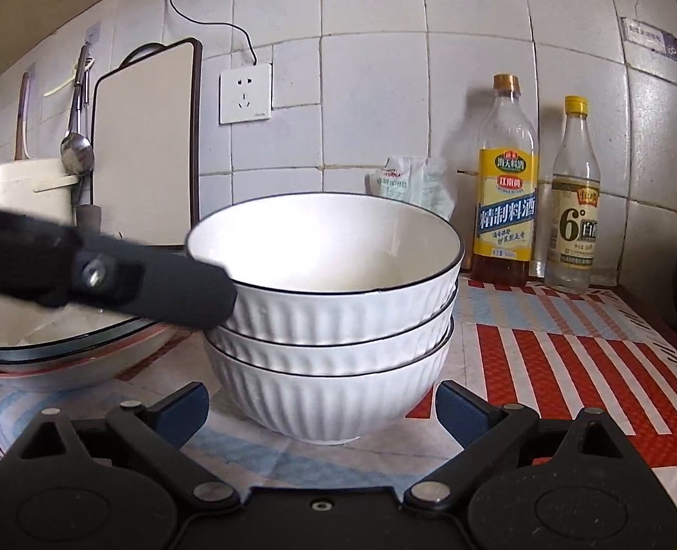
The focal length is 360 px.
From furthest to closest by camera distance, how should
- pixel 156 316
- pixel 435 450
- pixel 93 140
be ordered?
pixel 93 140 → pixel 435 450 → pixel 156 316

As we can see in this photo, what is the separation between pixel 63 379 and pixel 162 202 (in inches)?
17.58

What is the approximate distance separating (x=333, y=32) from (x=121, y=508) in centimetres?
56.7

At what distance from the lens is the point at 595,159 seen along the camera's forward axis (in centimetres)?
35.8

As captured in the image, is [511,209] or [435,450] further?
[511,209]

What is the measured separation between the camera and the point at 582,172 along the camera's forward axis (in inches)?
14.20

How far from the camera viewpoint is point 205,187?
0.574 m

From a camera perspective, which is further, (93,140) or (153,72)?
(93,140)

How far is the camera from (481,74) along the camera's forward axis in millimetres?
418

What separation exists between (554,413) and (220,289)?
0.198 m

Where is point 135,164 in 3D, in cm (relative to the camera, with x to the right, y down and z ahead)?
(-35.2, -20.1, 55.5)

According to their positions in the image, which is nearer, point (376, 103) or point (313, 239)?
point (313, 239)

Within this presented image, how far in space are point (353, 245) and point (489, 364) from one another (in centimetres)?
14.1

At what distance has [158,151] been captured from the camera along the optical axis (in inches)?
21.16

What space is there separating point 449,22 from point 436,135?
173mm

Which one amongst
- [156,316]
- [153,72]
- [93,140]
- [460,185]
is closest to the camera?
[156,316]

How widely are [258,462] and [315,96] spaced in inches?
18.96

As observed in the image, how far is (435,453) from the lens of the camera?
0.516ft

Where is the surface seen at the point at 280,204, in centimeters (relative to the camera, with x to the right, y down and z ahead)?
(-2.9, -3.6, 18.1)

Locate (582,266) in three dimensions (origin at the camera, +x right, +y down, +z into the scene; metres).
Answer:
(0.301, -0.016, 0.381)

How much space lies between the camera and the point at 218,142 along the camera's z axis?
1.789ft

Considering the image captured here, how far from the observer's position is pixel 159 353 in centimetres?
24.8

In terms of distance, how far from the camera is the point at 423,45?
0.426 metres
